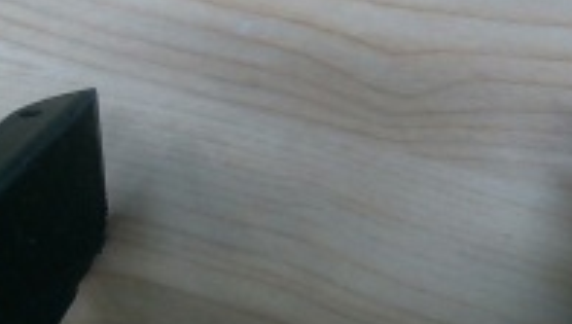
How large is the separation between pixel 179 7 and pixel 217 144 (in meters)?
0.03

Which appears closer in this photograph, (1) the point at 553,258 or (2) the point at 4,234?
(2) the point at 4,234

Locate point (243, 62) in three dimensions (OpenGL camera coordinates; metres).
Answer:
(-0.008, 0.019, -0.118)

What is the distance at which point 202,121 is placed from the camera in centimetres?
11.4

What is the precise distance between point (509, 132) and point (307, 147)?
3.6 cm

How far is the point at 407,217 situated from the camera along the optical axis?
0.351 ft

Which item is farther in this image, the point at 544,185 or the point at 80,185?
the point at 544,185

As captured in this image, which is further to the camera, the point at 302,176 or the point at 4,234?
the point at 302,176

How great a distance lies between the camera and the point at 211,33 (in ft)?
0.39

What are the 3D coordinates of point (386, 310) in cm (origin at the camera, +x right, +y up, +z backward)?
(1.6, -2.3, -10.2)

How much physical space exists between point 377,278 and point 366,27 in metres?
0.05

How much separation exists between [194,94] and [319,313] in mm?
44

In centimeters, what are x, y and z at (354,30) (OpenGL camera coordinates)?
(1.3, 2.5, -11.9)

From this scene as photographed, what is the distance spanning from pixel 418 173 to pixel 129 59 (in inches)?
2.24

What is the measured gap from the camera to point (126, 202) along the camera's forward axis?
10.9 cm

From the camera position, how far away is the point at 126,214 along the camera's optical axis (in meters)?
0.11

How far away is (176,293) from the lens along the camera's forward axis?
10.4 cm

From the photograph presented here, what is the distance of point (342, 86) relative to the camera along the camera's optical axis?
115 millimetres

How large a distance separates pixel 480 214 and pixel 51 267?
0.220ft

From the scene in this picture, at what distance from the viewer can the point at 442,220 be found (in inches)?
4.20

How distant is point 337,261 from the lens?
4.13 inches
